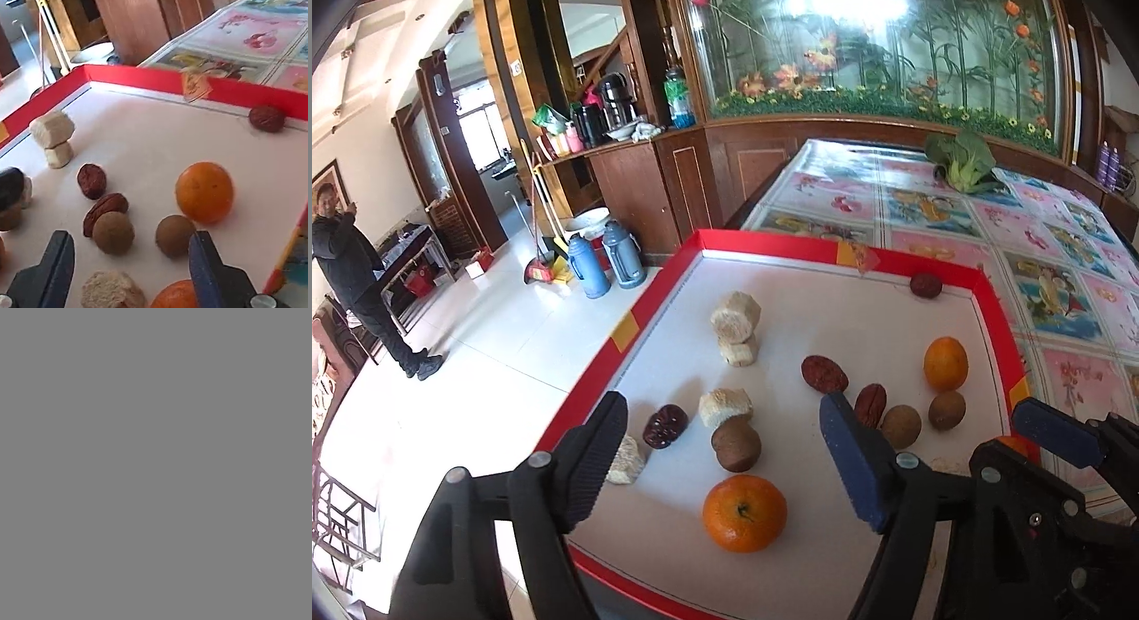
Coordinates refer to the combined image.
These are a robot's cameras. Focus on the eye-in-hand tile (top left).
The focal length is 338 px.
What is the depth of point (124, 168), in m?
0.238
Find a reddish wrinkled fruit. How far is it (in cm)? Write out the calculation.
Pixel: (105, 207)
Edge pixels: (82, 228), (125, 196)
Size in the image = √((125 - 82)² + (228 - 196)²) = 54 px
Actual size ≈ 3.1 cm
Distance = focal length · actual size / size in the image = 338 · 3.1 / 54 = 19.4 cm
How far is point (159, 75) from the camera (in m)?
0.292
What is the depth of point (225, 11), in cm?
46.8
